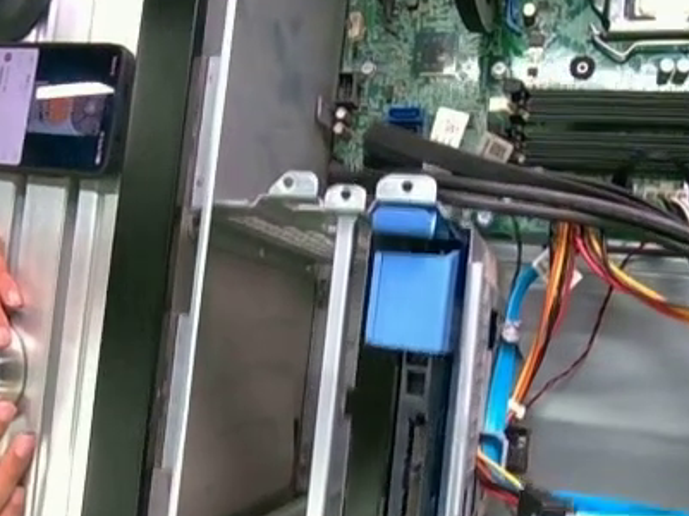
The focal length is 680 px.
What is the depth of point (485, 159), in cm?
25.7
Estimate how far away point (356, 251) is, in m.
0.202
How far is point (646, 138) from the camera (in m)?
0.305
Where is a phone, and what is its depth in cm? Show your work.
Location: (16, 107)
Endpoints: (13, 170), (21, 45)
Size in pixels = sqrt((21 - 13)^2 + (170 - 45)^2) = 125 px
Actual size ≈ 7.8 cm
Distance = focal length * actual size / size in pixels = 680 * 7.8 / 125 = 42.4 cm
